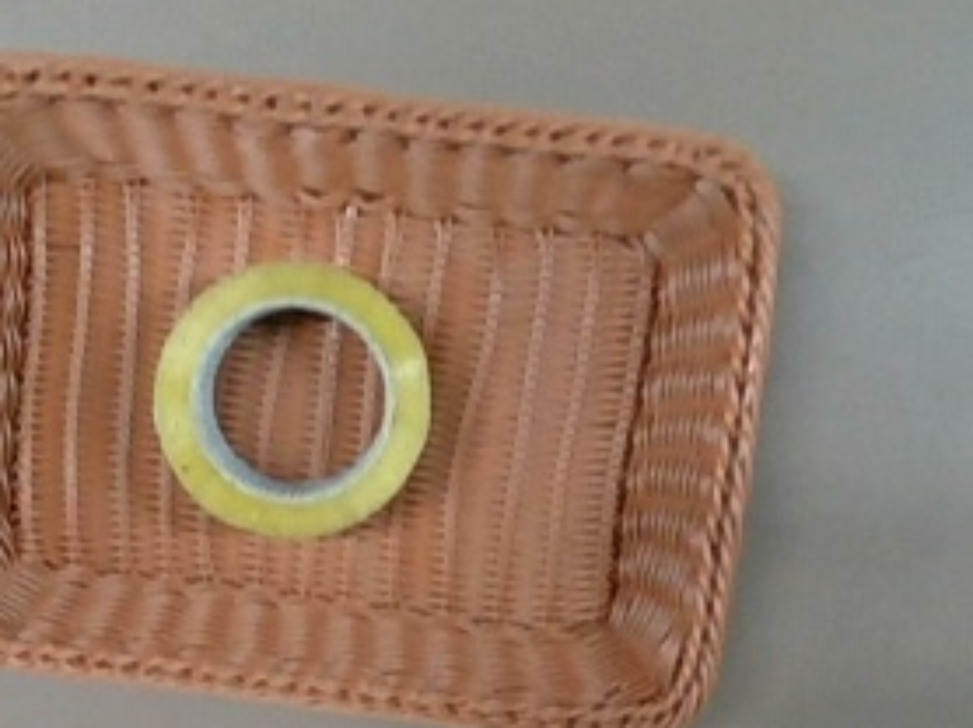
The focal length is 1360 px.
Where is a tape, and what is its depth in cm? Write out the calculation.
Position in the image: (274, 505)
Opposite edges: (155, 400), (428, 400)
Span in the image = 428 − 155 = 273 px
True span ≈ 11.1 cm
Depth = focal length × true span ÷ span in the image = 1360 × 11.1 ÷ 273 = 55.3 cm
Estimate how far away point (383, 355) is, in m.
0.55
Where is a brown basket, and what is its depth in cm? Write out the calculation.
Position in the image: (579, 267)
Opposite edges: (284, 698), (359, 91)
Span in the image = √((359 − 284)² + (698 − 91)²) = 612 px
True span ≈ 24.6 cm
Depth = focal length × true span ÷ span in the image = 1360 × 24.6 ÷ 612 = 54.7 cm
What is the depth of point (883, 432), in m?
0.60
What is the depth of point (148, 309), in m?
0.60
